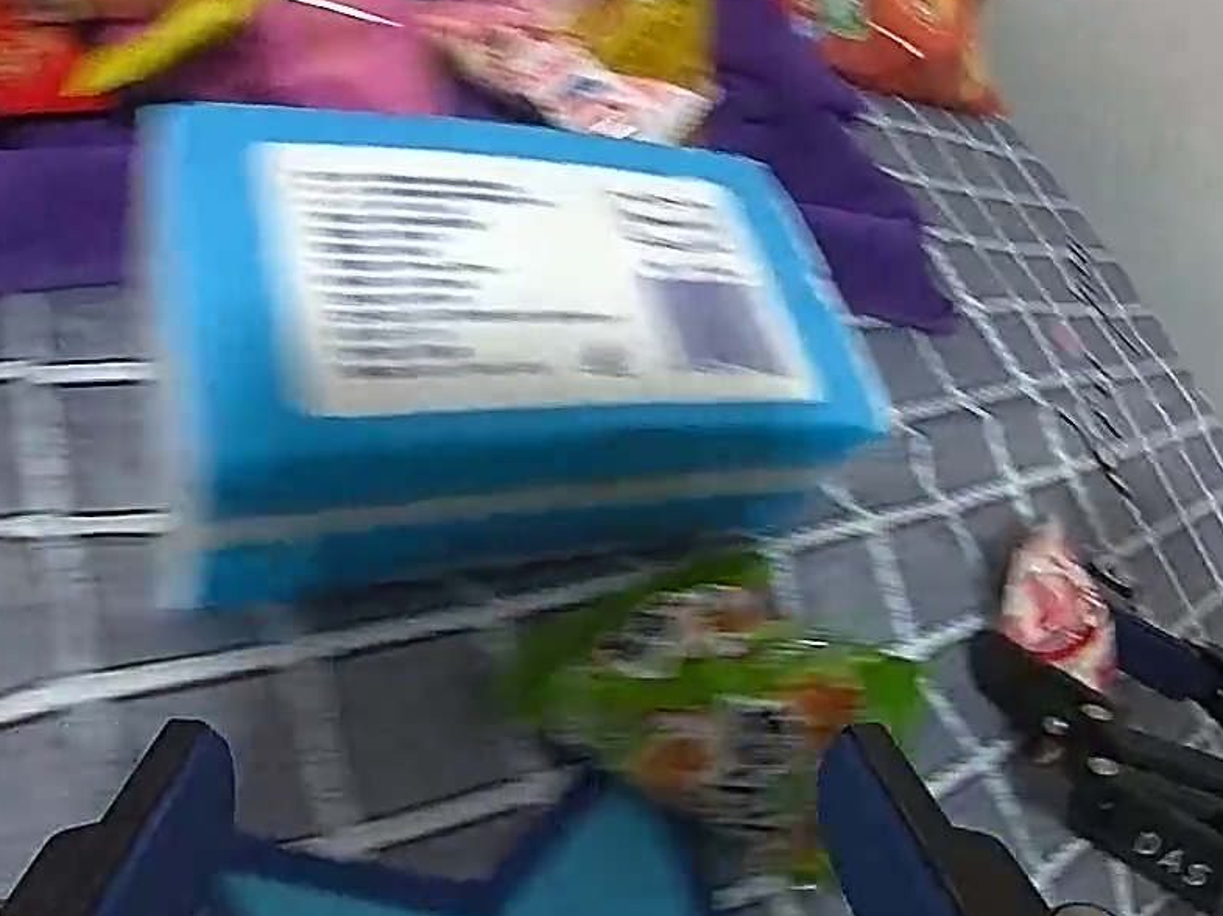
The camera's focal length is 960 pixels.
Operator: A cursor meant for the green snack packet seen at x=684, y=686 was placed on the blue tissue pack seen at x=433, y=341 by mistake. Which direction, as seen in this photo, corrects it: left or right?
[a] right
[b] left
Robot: [a]
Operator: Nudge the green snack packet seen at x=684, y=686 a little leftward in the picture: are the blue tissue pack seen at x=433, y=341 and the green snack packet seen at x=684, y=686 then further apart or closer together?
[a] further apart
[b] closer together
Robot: [b]
